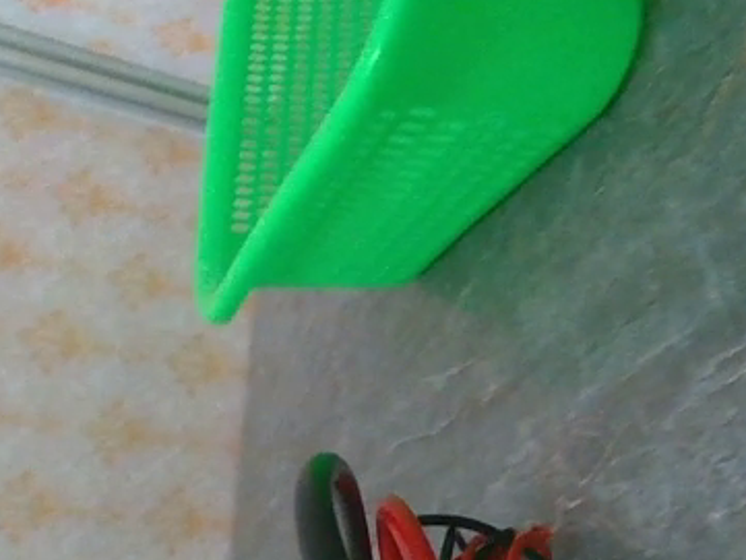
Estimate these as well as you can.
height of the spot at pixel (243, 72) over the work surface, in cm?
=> 9 centimeters.
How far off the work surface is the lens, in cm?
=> 16 centimeters.
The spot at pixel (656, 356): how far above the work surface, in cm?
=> 0 centimeters.
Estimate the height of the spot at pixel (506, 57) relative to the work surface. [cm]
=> 5 centimeters.
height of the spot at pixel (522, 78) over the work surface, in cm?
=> 4 centimeters.
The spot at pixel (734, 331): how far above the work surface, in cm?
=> 0 centimeters.
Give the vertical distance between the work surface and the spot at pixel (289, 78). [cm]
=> 6 centimeters.
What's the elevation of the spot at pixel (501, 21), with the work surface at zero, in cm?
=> 6 centimeters.
